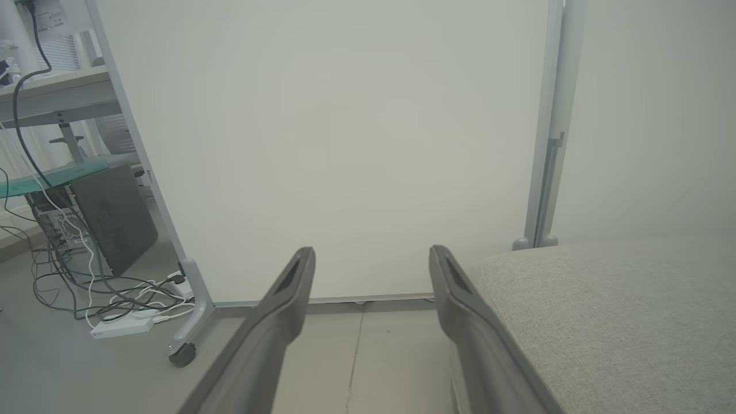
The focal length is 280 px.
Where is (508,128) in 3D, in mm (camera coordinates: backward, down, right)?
(-638, -233, 319)

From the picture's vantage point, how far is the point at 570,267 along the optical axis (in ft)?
1.283

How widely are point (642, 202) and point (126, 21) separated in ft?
4.192

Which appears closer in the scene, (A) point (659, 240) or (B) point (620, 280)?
(B) point (620, 280)

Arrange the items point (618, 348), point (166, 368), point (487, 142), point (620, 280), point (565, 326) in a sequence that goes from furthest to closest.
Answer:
1. point (166, 368)
2. point (487, 142)
3. point (620, 280)
4. point (565, 326)
5. point (618, 348)

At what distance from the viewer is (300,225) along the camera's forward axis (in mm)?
763

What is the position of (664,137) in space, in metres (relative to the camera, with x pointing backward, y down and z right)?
(-0.613, -0.213, 0.677)

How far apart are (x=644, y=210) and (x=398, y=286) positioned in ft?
2.175

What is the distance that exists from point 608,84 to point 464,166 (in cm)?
33.9

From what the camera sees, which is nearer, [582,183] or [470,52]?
[470,52]

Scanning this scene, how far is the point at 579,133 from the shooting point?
24.92 inches

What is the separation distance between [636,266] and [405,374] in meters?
0.510

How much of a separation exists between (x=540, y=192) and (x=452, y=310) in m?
0.744

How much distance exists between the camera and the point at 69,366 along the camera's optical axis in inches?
30.98

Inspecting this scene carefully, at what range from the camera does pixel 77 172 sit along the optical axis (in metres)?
1.164

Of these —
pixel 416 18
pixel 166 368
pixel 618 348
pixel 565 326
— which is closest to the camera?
pixel 618 348

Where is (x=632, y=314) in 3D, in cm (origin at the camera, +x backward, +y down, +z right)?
(-29.0, 8.9, 28.2)

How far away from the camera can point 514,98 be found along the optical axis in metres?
0.612

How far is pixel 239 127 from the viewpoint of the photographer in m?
0.666

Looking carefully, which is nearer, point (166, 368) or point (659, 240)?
point (659, 240)

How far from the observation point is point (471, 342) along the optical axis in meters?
0.071

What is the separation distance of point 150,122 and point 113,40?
0.600 ft

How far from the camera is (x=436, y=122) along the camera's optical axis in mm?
642
